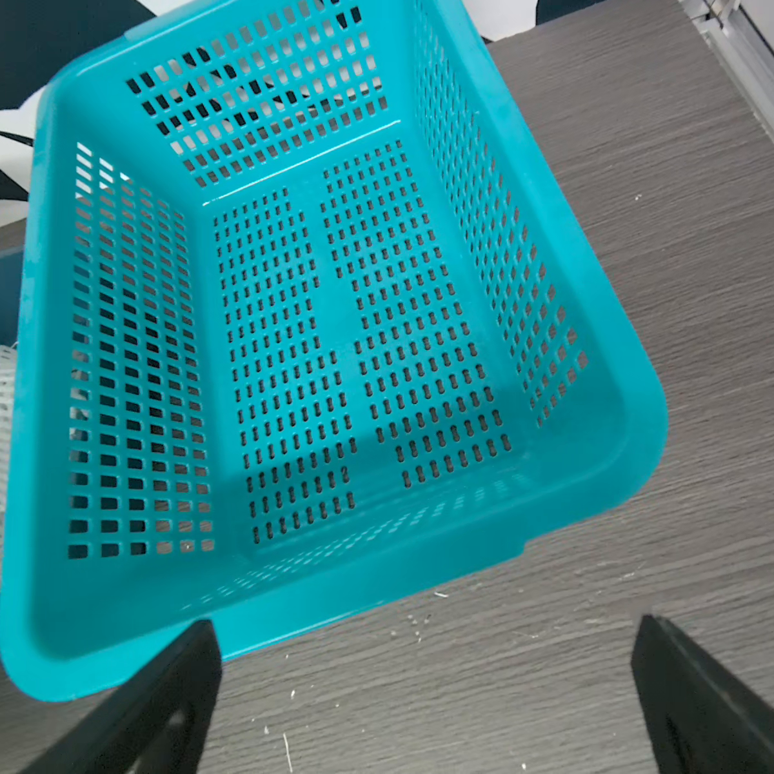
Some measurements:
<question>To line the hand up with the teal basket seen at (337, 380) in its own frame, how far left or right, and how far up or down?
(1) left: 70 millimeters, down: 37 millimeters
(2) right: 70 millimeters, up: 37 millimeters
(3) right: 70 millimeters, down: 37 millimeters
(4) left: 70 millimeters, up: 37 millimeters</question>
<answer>1</answer>
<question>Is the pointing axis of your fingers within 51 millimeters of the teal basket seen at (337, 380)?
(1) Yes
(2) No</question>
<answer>2</answer>
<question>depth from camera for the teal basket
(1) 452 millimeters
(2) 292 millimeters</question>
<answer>2</answer>
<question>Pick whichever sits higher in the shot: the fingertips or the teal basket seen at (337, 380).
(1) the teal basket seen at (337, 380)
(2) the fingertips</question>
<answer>1</answer>
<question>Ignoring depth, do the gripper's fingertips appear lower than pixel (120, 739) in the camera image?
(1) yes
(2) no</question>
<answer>2</answer>
